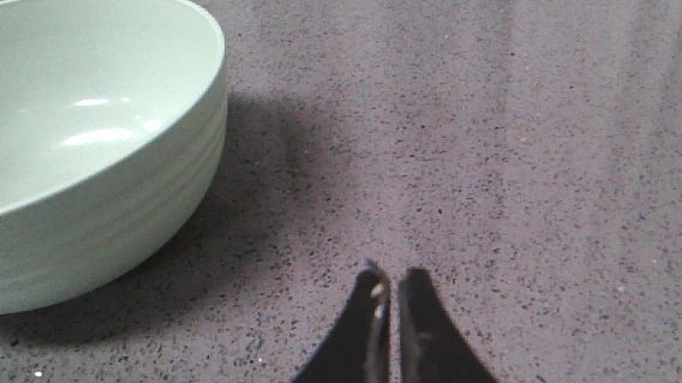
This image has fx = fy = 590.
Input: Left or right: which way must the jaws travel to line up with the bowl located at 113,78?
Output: left
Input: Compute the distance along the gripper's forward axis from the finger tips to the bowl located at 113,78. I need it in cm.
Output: about 25.3 cm
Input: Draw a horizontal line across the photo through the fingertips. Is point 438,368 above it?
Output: no
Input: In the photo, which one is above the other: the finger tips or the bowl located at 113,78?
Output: the bowl located at 113,78
